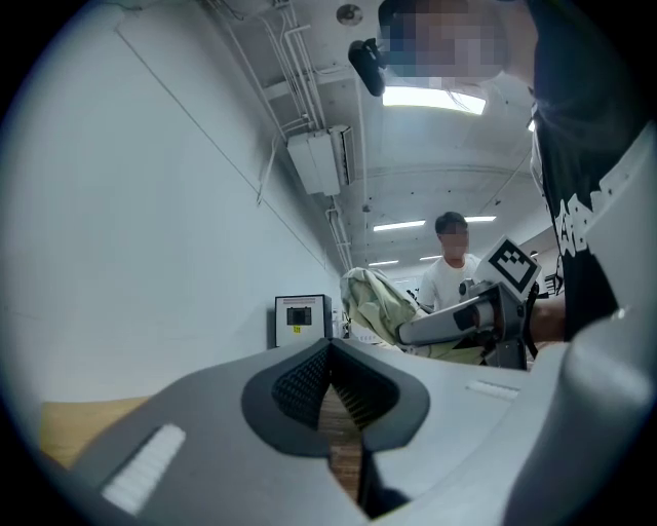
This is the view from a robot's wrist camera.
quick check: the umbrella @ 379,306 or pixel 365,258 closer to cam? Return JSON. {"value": "umbrella @ 379,306"}
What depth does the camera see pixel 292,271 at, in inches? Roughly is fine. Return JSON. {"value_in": 73}
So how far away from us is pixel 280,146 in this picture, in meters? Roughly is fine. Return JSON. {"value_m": 1.70}
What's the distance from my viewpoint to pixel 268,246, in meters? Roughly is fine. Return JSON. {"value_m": 1.40}
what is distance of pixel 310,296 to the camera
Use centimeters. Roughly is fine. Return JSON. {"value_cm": 117}
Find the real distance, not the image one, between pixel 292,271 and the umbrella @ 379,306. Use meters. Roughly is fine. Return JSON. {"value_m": 1.72}
